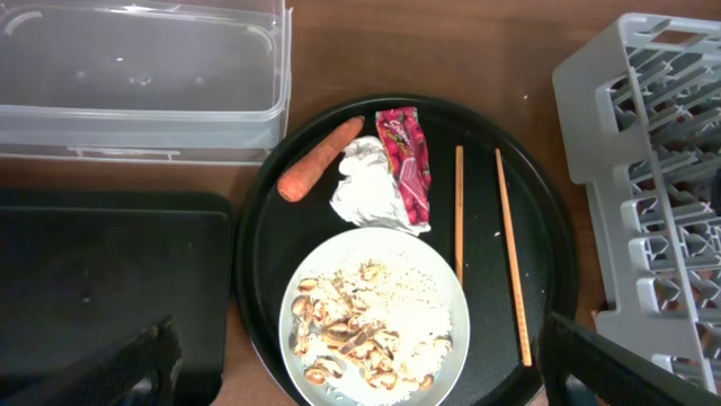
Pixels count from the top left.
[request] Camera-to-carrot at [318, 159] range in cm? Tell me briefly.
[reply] The carrot at [318, 159] sits about 38.3 cm away.
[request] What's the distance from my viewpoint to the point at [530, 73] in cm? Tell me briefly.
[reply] It's 49.2 cm away.
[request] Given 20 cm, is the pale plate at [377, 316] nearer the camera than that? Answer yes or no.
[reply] no
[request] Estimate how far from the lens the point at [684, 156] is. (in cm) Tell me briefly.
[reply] Approximately 37.9 cm.
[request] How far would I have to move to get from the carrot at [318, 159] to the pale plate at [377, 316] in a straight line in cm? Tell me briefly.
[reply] 17.0 cm or so.
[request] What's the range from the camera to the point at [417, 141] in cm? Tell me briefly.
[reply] Close to 42.1 cm.
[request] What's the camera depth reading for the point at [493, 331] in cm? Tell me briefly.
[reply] About 39.0 cm from the camera.
